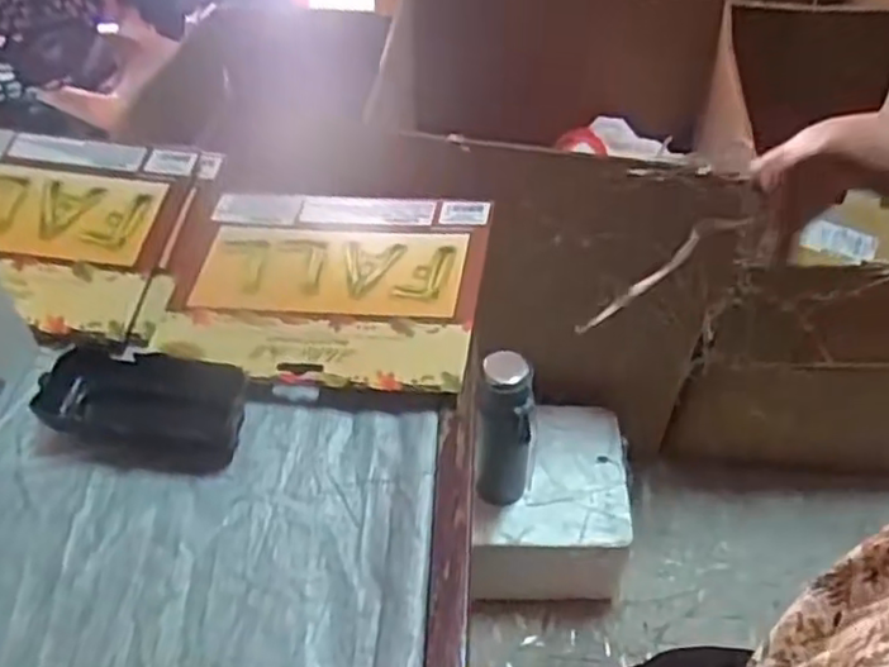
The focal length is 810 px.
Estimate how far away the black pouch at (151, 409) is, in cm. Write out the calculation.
Edge pixels: (37, 389), (242, 425)
Actual span ≈ 11.7 cm
Span in the image = sqrt((242 - 37)^2 + (425 - 389)^2) = 208 px
Distance from the camera = focal length * actual span / span in the image = 810 * 11.7 / 208 = 45.6 cm
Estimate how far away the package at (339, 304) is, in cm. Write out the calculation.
Edge pixels: (177, 287), (478, 298)
Actual span ≈ 18.9 cm
Span in the image = sqrt((478 - 177)^2 + (298 - 287)^2) = 301 px
Distance from the camera = focal length * actual span / span in the image = 810 * 18.9 / 301 = 50.9 cm
